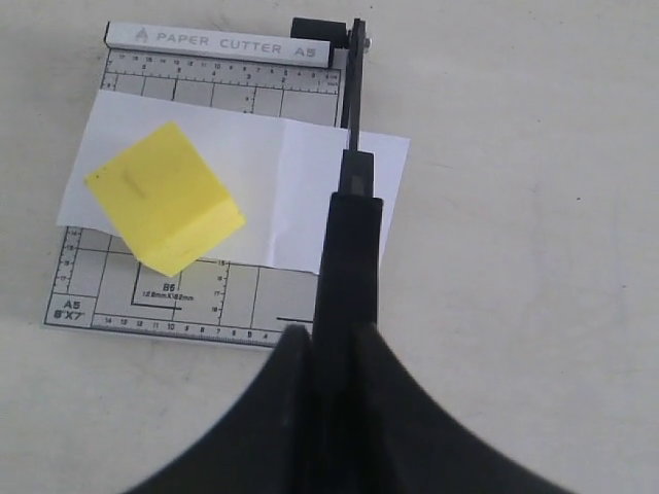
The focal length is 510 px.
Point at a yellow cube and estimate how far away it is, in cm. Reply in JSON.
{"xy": [161, 196], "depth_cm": 27.9}
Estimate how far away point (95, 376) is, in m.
0.350
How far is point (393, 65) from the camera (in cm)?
40.6
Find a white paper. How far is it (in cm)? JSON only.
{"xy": [278, 165], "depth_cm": 34.7}
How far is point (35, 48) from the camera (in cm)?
41.3
